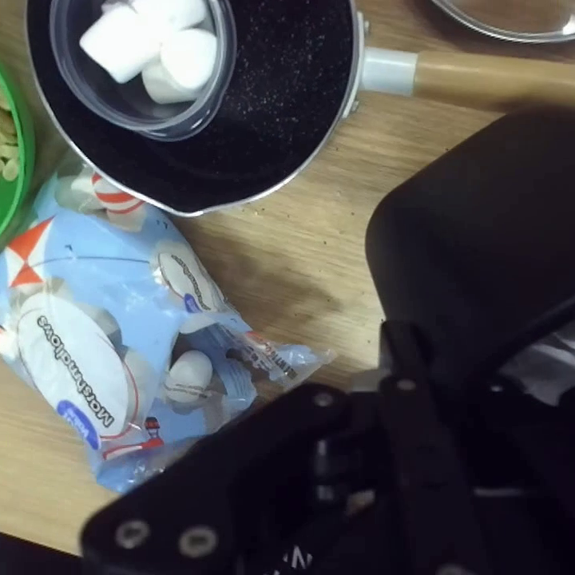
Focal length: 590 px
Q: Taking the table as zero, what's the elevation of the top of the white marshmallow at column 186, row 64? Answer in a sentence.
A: The top of the white marshmallow at column 186, row 64 is 66 millimetres above the table.
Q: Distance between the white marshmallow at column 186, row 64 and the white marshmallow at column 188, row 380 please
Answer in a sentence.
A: Going straight from the white marshmallow at column 186, row 64 to the white marshmallow at column 188, row 380 covers 193 millimetres.
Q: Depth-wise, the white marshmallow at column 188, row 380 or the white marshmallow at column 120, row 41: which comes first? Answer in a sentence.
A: In the depth comparison of the white marshmallow at column 188, row 380 and the white marshmallow at column 120, row 41, the closer one is the white marshmallow at column 120, row 41.
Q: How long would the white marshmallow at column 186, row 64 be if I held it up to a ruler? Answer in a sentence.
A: The span of the white marshmallow at column 186, row 64 along its longest direction is 46 millimetres.
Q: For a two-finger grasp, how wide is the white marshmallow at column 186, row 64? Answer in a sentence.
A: For the white marshmallow at column 186, row 64, the width is 28 millimetres.
